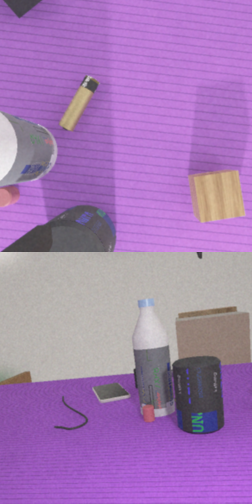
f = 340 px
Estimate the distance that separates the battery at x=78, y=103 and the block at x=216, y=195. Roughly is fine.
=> 18 cm
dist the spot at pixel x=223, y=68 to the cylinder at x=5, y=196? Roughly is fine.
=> 29 cm
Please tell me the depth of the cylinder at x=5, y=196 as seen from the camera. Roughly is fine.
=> 37 cm
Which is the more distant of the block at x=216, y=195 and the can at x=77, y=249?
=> the block
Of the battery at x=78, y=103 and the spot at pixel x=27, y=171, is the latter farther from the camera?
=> no
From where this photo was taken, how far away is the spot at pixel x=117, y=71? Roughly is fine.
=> 41 cm
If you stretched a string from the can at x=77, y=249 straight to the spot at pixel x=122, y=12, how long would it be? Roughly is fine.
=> 28 cm
